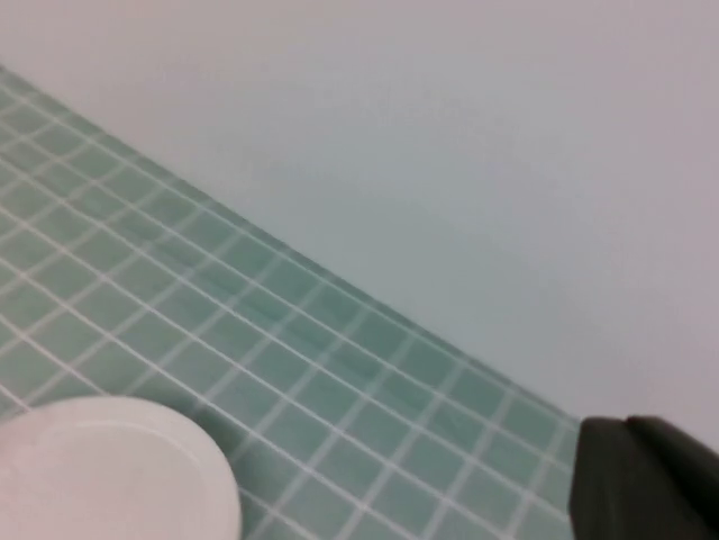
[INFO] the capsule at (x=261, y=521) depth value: Not in the image.
[INFO] distance camera to the surface at (x=445, y=63): 41.9 cm.
[INFO] the white plate at (x=111, y=474) distance to camera: 45.3 cm.
